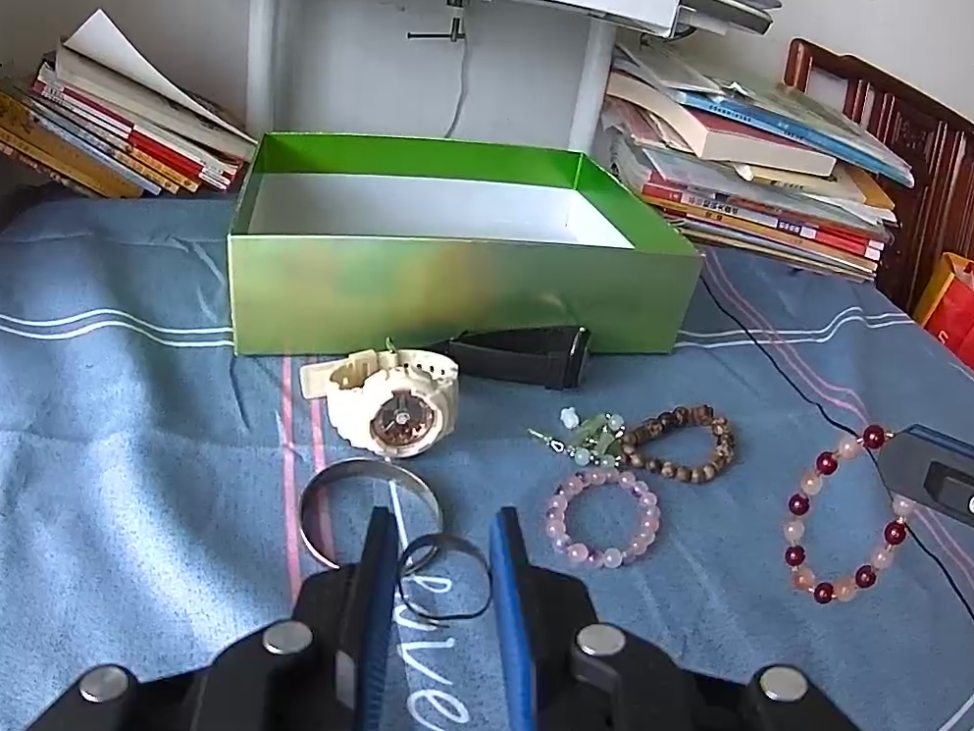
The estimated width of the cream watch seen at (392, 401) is 6 cm.
